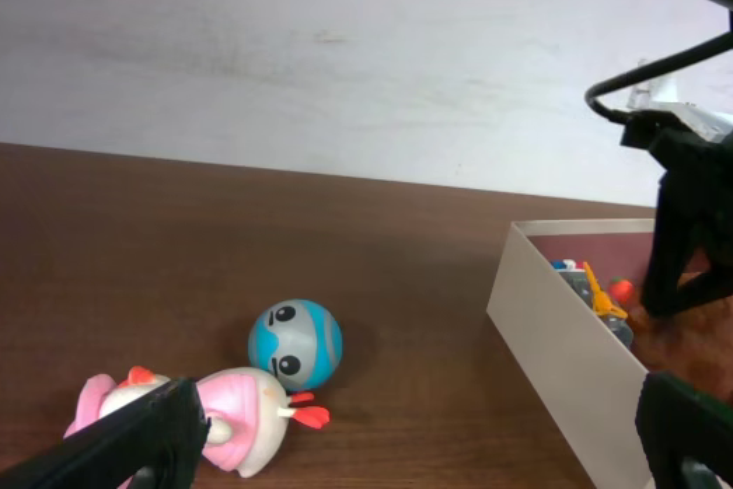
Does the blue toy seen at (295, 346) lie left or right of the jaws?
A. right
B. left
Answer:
B
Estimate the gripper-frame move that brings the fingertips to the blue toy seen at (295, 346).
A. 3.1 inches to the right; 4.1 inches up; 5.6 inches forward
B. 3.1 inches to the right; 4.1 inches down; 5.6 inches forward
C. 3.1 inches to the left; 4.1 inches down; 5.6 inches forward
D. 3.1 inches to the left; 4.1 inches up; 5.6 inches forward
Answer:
C
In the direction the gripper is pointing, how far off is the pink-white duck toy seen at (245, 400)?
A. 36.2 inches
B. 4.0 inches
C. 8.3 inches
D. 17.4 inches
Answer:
B
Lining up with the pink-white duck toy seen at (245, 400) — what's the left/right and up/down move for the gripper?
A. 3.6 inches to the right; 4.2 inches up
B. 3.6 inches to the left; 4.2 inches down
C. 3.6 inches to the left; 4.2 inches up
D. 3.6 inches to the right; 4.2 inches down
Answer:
B
